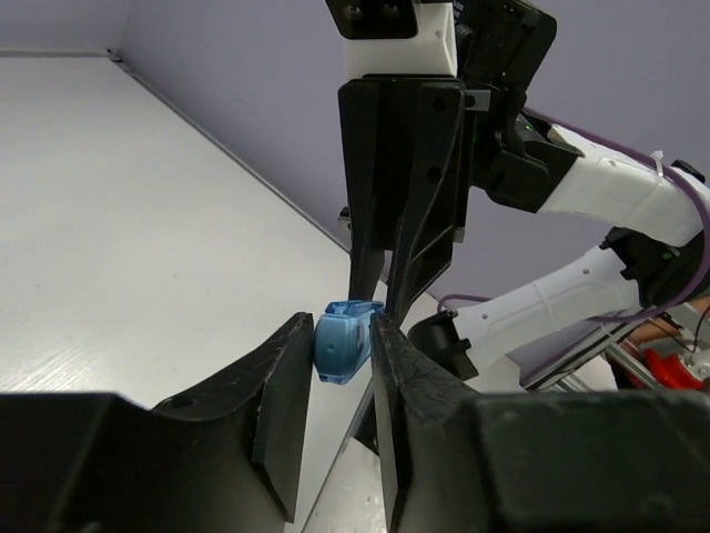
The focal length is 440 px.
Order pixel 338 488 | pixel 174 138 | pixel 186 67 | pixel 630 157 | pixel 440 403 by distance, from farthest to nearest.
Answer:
1. pixel 186 67
2. pixel 174 138
3. pixel 338 488
4. pixel 630 157
5. pixel 440 403

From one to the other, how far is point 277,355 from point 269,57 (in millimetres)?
773

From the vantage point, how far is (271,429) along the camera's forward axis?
82mm

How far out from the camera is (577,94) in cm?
63.3

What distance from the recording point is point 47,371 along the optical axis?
371 mm

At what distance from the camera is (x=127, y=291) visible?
1.546 feet

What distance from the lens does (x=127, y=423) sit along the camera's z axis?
0.04 metres

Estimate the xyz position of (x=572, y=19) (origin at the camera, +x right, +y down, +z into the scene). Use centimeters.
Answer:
(29.9, -35.3, 59.8)

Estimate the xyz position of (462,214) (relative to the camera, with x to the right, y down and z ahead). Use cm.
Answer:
(6.0, -3.4, 25.3)

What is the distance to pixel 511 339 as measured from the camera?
1.603 feet

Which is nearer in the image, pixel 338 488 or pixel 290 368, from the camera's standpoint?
pixel 290 368

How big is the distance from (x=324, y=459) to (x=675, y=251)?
0.42 metres

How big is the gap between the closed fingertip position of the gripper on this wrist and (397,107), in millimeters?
123

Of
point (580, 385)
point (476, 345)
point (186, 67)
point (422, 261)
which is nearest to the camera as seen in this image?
point (422, 261)

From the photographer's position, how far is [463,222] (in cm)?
25.5

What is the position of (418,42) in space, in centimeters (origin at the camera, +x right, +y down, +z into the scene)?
(3.0, -11.3, 21.1)

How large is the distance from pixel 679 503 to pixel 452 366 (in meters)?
0.48

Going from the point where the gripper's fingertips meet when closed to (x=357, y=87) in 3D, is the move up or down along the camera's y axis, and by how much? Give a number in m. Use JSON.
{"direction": "up", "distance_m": 0.108}

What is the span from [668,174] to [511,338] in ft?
0.72

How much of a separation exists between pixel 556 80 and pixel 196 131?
599mm

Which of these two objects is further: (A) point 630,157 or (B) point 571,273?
(B) point 571,273

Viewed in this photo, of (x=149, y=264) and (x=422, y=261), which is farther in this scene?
(x=149, y=264)

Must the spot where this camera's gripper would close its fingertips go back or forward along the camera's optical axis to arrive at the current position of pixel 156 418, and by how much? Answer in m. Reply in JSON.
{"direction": "back", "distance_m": 0.107}

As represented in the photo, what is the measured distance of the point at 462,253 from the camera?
79.7 centimetres

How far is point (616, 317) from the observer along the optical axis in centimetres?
47.9

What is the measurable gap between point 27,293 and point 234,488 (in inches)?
17.86

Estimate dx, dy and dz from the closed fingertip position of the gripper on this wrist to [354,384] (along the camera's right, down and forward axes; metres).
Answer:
(0.001, 0.133, 0.428)
